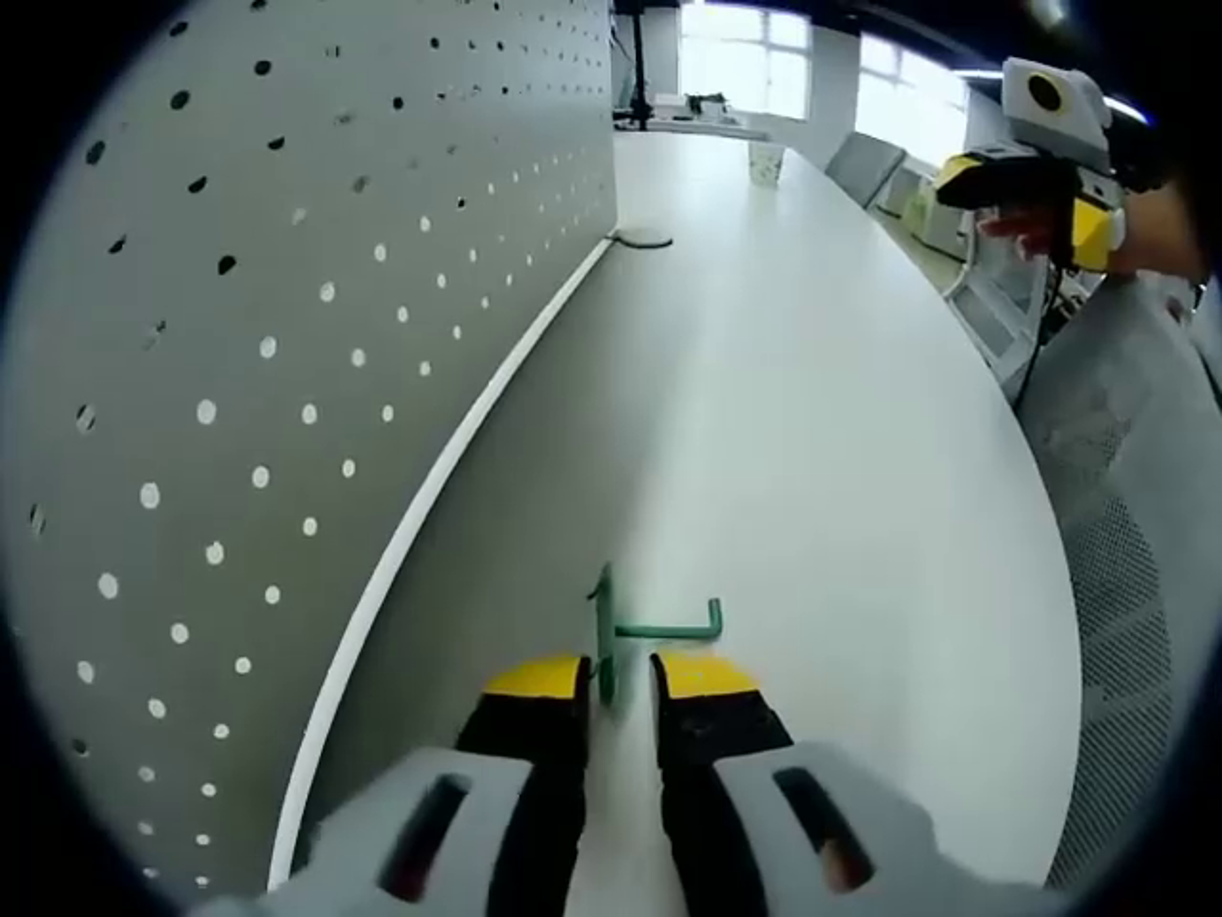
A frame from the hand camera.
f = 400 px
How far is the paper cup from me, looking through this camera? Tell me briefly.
It's about 20.8 in away.
